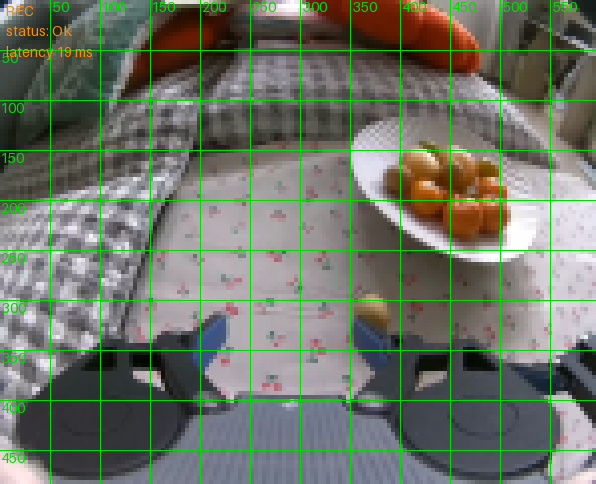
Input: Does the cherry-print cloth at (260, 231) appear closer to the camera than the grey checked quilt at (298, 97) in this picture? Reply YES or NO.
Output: YES
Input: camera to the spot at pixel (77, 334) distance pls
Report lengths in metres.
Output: 0.169 m
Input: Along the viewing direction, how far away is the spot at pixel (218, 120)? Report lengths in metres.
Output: 0.307 m
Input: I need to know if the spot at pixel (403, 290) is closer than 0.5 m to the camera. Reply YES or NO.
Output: YES
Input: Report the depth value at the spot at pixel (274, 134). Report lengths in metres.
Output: 0.326 m
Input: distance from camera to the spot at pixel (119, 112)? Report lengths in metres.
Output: 0.304 m
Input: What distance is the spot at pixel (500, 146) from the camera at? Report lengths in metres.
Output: 0.303 m
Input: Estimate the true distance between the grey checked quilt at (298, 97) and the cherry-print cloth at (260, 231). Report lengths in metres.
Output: 0.178 m
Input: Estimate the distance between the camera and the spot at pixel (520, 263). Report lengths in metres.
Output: 0.217 m
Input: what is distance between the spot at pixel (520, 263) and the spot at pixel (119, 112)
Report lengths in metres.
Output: 0.537 m
